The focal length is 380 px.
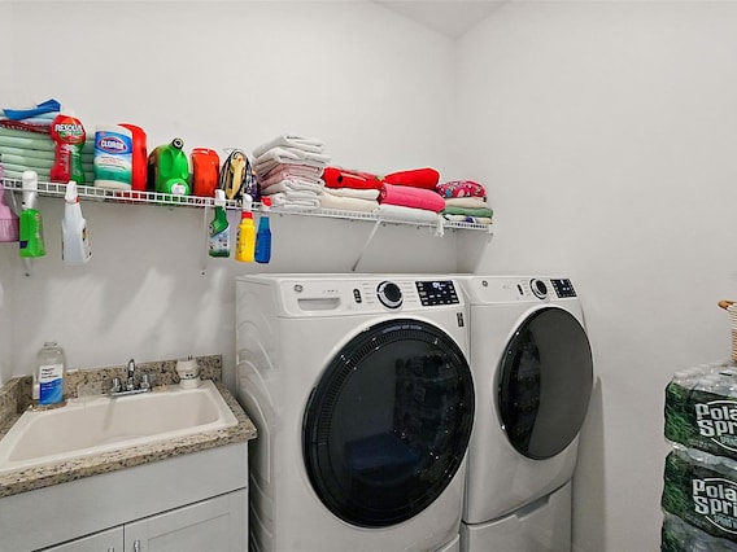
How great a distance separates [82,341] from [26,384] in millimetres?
219

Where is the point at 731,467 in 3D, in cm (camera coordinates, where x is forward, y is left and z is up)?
(117, -109, -58)

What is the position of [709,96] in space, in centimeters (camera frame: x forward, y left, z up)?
(154, -134, 71)

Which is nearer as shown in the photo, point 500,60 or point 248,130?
point 248,130

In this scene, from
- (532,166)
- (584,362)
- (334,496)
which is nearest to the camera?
(334,496)

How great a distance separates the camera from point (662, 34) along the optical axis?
166 centimetres

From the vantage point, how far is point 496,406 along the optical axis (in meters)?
1.50

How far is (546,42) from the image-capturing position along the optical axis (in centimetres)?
210

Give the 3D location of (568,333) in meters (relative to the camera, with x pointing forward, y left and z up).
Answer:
(1.72, -0.89, -0.26)

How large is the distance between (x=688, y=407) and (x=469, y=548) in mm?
952

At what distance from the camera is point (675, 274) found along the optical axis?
1625mm

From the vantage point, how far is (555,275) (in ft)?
6.68

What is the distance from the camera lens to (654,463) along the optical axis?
1.68 m

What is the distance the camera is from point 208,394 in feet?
5.15

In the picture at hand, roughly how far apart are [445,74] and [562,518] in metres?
2.67

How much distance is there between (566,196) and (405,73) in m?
1.25

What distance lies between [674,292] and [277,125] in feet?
6.45

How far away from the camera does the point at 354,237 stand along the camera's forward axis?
220cm

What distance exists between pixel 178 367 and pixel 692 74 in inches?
96.3

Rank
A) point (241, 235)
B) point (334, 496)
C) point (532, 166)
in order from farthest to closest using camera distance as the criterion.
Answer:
1. point (532, 166)
2. point (241, 235)
3. point (334, 496)

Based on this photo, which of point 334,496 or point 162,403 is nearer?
point 334,496

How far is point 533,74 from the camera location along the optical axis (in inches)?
85.0

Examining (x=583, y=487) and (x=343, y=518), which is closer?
(x=343, y=518)
